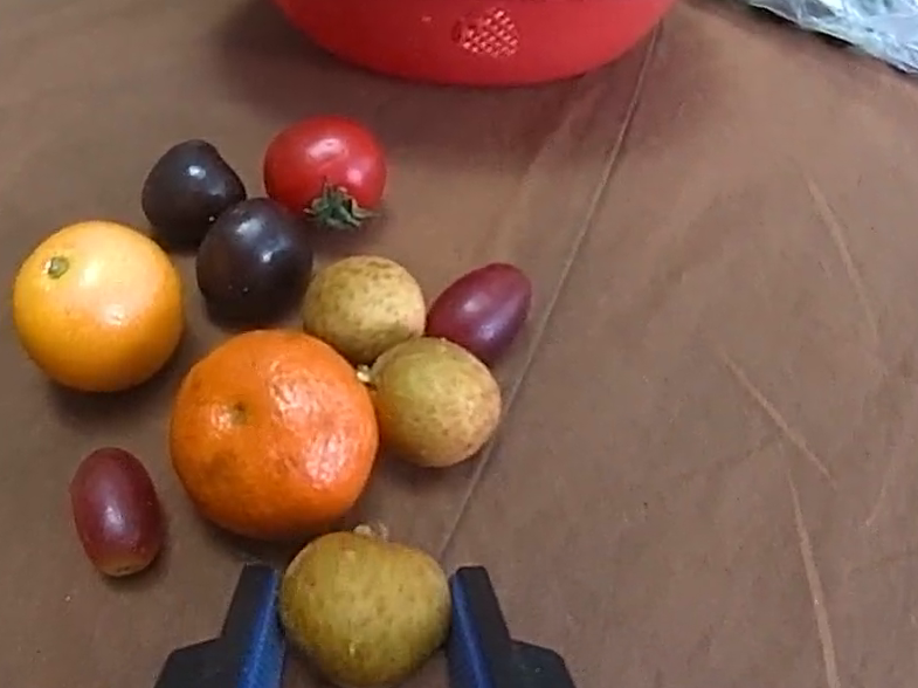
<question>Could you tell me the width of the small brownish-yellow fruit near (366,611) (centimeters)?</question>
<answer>Maybe 2.7 centimeters.</answer>
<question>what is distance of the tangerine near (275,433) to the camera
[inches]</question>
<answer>Approximately 4.6 inches.</answer>
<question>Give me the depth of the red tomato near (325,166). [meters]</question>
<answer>Roughly 0.166 meters.</answer>
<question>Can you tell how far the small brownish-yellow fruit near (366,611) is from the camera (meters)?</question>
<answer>I'd say 0.106 meters.</answer>
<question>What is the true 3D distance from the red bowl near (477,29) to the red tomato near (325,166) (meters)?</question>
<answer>0.063 meters or so.</answer>
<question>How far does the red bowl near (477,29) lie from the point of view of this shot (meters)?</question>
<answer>Estimated at 0.178 meters.</answer>
